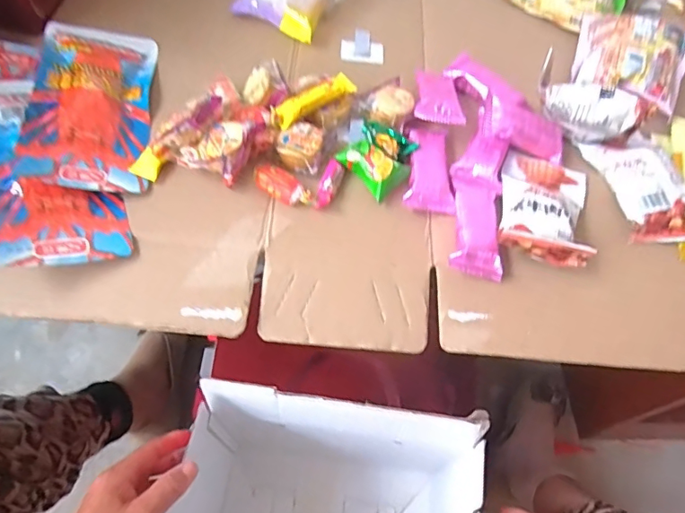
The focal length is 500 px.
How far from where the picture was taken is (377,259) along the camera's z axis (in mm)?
423

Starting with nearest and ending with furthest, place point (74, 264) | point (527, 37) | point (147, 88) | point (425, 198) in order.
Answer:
point (74, 264) < point (425, 198) < point (147, 88) < point (527, 37)

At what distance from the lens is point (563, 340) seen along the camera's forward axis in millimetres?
402

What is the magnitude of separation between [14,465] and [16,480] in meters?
0.01

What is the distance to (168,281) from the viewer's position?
394mm

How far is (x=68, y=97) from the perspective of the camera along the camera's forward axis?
17.52 inches

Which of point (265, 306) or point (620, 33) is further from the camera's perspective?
point (620, 33)

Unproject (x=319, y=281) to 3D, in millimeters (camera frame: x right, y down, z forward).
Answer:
(-19, 20, 412)

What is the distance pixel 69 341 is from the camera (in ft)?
2.69

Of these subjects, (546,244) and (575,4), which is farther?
(575,4)

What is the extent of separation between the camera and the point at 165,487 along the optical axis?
0.39 m

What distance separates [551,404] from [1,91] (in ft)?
2.68

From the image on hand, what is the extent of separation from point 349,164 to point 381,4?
0.857 feet

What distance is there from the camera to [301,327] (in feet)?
1.32

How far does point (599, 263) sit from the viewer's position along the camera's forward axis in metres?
0.44

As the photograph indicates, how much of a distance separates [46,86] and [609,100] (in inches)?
19.66

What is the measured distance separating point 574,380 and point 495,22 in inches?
24.90

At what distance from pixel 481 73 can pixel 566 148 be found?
11.5cm

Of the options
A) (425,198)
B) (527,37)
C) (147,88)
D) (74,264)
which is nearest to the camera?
(74,264)

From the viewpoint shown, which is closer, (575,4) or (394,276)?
(394,276)

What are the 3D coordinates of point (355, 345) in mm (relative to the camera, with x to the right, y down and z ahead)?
(10, 72, 403)

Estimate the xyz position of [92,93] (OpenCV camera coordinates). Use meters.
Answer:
(-0.226, -0.148, 0.455)

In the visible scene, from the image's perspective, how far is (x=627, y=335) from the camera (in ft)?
1.34
